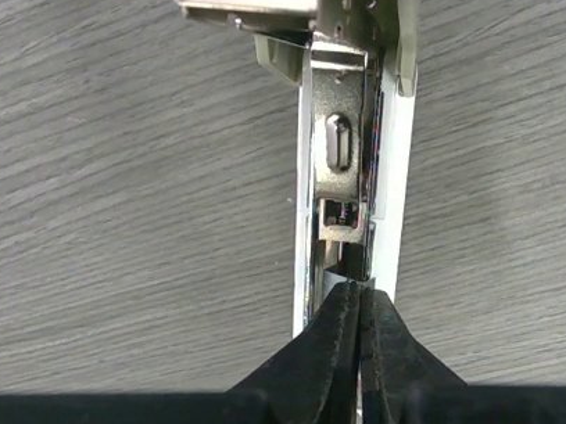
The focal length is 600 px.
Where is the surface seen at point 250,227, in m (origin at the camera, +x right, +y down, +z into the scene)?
(-0.009, 0.005, 0.183)

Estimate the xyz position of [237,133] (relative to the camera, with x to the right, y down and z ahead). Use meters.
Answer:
(-0.012, -0.022, 0.173)

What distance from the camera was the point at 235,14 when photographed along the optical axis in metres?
0.07

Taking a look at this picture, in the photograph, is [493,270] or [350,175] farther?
[493,270]

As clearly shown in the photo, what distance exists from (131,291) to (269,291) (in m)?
0.05

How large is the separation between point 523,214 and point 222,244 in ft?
0.29

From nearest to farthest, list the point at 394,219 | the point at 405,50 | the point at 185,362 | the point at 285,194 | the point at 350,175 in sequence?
the point at 405,50 < the point at 350,175 < the point at 394,219 < the point at 285,194 < the point at 185,362

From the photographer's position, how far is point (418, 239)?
0.565 ft

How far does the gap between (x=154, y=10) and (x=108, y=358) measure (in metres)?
0.12

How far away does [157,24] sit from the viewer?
167mm

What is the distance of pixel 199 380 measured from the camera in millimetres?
209

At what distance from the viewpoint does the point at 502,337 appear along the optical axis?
177mm

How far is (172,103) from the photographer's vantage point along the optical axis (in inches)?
6.86

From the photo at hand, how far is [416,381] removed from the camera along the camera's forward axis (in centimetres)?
8.3

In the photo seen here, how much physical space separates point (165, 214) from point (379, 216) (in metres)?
0.07

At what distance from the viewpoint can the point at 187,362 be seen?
0.681 ft

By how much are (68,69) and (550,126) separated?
0.13 meters

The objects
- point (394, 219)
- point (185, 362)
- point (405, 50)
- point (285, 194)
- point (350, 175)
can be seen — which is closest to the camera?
point (405, 50)

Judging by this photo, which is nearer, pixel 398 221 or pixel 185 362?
pixel 398 221

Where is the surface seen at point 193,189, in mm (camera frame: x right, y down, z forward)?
(-26, -7, 183)

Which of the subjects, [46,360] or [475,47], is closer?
[475,47]

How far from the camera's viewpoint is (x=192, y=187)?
183mm
